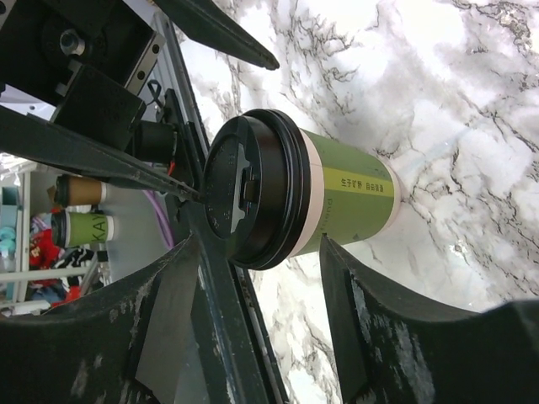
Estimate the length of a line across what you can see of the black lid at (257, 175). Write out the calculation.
Actual size ≈ 8.5 cm
Edge pixels: (255, 110), (260, 268)
Size in pixels = √((260 - 255)² + (268 - 110)²) = 158 px
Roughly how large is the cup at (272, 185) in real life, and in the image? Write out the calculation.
Actual size ≈ 11.6 cm
Edge pixels: (204, 206), (372, 155)
Size in pixels = √((372 - 204)² + (206 - 155)²) = 176 px
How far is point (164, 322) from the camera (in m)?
0.102
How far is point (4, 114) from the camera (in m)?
0.146
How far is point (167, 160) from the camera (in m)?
0.516
